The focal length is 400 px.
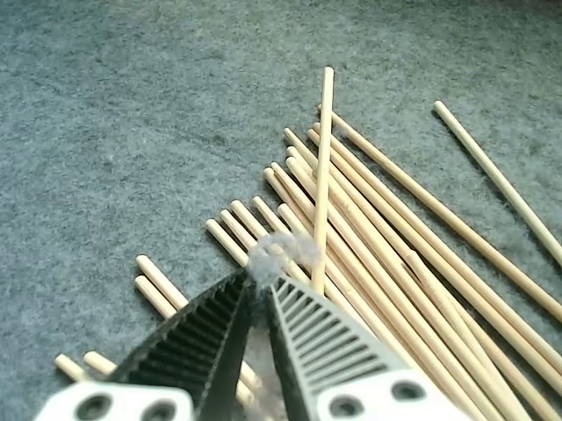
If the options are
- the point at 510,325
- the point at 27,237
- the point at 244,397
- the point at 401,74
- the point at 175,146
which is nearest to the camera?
the point at 244,397

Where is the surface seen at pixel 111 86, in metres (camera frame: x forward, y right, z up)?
(0.242, -0.103, 0.076)

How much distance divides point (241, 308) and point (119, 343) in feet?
0.270

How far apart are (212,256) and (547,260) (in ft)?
0.525

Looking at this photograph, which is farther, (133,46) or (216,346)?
(133,46)

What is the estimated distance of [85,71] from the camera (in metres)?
0.247

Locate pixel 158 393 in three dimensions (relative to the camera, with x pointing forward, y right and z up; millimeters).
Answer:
(71, -22, -33)

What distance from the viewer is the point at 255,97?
0.239 m

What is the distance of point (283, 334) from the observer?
9.8 centimetres

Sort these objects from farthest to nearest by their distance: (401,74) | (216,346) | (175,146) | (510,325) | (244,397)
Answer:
(401,74)
(175,146)
(510,325)
(244,397)
(216,346)

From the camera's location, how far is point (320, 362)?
0.086m

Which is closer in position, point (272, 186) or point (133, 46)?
point (272, 186)

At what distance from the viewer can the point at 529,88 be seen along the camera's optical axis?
24.9 cm

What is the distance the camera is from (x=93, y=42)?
26.1cm

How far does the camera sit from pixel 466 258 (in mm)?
190

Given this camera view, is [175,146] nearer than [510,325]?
No

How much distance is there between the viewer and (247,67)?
9.92 inches

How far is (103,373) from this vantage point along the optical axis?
6.21 inches

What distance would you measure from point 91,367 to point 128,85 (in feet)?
0.534

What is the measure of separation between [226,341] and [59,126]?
0.188m

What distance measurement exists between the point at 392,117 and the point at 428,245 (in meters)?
0.084

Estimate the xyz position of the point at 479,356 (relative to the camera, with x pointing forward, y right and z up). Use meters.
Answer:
(0.162, 0.081, -0.059)

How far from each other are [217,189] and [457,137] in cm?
13.8
